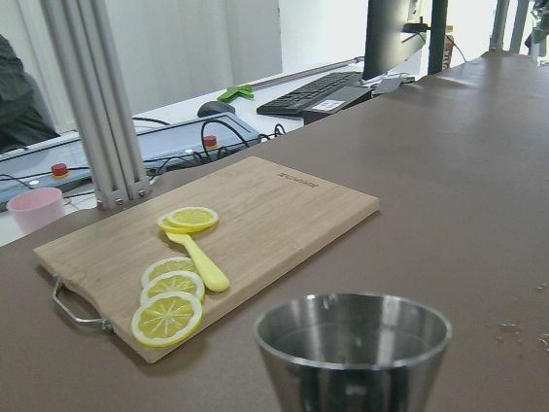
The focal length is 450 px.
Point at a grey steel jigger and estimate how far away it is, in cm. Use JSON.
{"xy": [337, 371], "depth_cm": 9.9}
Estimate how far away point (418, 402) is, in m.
0.108
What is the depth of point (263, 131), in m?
1.145
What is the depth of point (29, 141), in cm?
122.6
